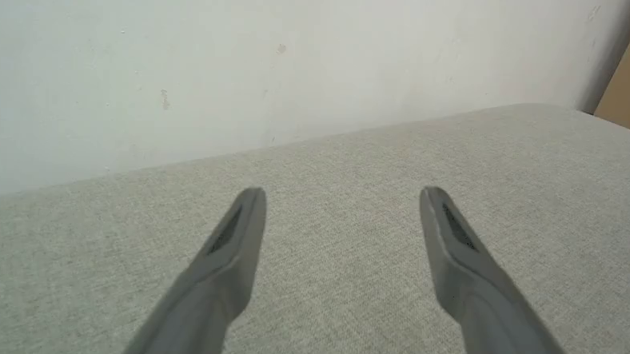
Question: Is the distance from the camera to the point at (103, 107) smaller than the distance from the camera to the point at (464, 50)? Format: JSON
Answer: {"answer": true}

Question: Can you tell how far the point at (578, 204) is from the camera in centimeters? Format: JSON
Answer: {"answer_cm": 26.3}

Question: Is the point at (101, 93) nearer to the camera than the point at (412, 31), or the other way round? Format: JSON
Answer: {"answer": "point at (101, 93)"}

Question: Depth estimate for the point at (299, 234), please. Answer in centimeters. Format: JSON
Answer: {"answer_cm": 21.5}

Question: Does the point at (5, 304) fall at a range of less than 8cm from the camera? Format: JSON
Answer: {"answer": false}

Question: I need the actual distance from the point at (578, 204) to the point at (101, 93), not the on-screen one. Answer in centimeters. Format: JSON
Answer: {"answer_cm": 40.1}

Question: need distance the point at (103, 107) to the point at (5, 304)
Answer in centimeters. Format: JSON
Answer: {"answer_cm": 24.4}

